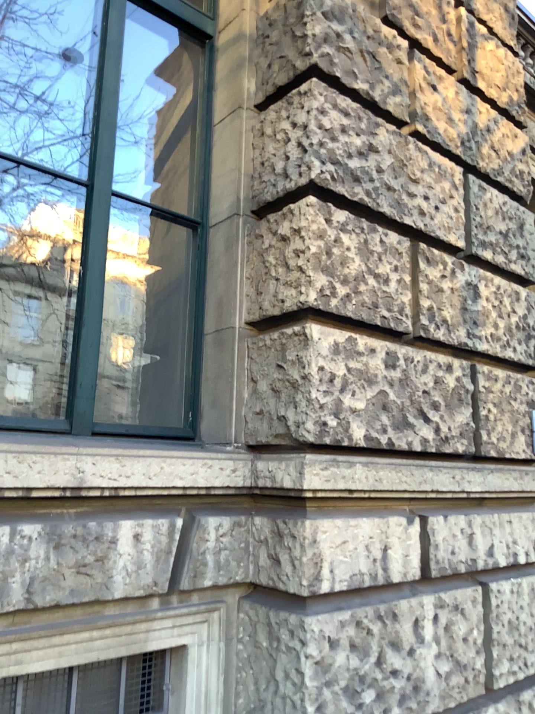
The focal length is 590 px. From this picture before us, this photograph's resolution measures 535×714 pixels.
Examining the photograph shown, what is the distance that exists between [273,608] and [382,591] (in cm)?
47

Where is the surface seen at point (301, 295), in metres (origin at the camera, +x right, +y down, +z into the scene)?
(0.13, -0.21, 2.26)

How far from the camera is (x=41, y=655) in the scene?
177 centimetres

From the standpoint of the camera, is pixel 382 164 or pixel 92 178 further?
pixel 382 164

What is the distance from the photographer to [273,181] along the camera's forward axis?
2.47 metres

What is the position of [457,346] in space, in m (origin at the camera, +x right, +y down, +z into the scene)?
(0.91, -0.02, 2.82)

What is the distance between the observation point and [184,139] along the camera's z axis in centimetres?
364

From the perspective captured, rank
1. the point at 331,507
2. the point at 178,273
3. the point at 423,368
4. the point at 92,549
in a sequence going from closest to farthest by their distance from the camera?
1. the point at 92,549
2. the point at 331,507
3. the point at 423,368
4. the point at 178,273

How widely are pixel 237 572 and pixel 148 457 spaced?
0.53 m

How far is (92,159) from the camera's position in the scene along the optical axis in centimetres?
239

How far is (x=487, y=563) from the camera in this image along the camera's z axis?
2688mm

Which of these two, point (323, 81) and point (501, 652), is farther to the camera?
point (501, 652)

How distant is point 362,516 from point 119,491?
0.97 meters

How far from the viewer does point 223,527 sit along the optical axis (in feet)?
6.96

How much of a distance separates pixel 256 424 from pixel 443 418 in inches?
35.0

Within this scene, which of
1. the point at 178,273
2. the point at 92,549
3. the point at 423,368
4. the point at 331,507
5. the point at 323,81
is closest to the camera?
the point at 92,549

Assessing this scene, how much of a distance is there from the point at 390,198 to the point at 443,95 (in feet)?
2.91

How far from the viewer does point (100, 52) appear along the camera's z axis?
2.51m

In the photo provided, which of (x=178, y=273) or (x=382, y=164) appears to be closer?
(x=382, y=164)

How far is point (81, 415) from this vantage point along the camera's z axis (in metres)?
2.23

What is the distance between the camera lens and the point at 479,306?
9.83 ft

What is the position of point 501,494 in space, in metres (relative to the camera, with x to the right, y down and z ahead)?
(1.12, 0.69, 2.80)

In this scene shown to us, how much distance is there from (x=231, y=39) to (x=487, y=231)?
1.63 metres
